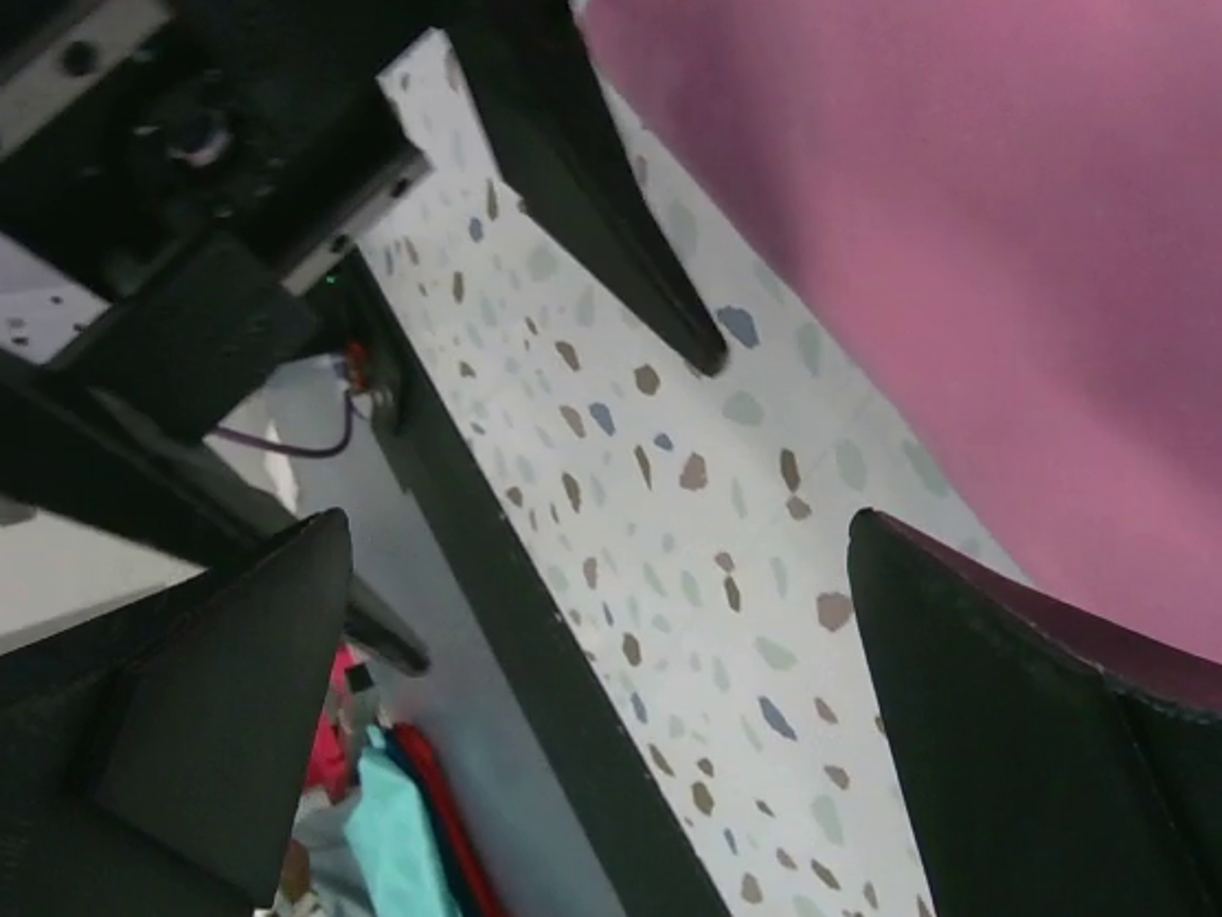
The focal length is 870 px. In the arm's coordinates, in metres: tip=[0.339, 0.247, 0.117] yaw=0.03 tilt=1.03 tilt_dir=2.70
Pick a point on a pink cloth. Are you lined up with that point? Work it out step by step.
Pink cloth: pixel (988, 112)
Spot straight below the gripper: (945, 396)
Error right in the image ≈ -0.001 m
Error up in the image ≈ 0.062 m
Image right, in the arm's axes = (cos(yaw), sin(yaw)) = (cos(0.03), sin(0.03)) = (1.000, 0.030)
Image up, in the arm's axes = (-sin(yaw), cos(yaw)) = (-0.030, 1.000)
Move = error right · image right + error up · image up = -0.001 · (1.000, 0.030) + 0.062 · (-0.030, 1.000) = (-0.003, 0.062) m
Target = tip + move = (0.339, 0.247) + (-0.003, 0.062) = (0.336, 0.309) m
Distance to move = √((-0.003)² + 0.062²) = 0.062 m
Lined up (within 0.02 m)? 0.062 ≥ 0.02, so no
